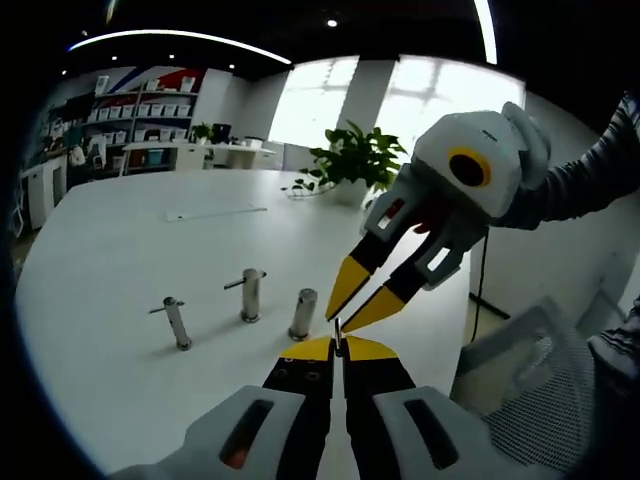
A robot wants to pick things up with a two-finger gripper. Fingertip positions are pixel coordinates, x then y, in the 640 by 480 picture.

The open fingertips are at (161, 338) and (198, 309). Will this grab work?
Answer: Yes

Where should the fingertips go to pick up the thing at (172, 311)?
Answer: [[158, 329], [201, 316]]

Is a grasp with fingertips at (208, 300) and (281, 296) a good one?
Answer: Yes

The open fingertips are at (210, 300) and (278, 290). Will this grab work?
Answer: Yes

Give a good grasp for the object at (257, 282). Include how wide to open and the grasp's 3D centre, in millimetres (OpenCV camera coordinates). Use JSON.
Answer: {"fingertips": [[232, 280], [270, 311]], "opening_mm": 64, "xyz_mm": [-94, 56, 220]}

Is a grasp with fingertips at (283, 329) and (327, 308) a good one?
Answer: Yes

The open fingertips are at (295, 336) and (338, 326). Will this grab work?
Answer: No

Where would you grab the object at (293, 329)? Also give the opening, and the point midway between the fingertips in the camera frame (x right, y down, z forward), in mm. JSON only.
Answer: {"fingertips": [[283, 319], [322, 312]], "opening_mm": 46, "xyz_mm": [-32, 76, 218]}

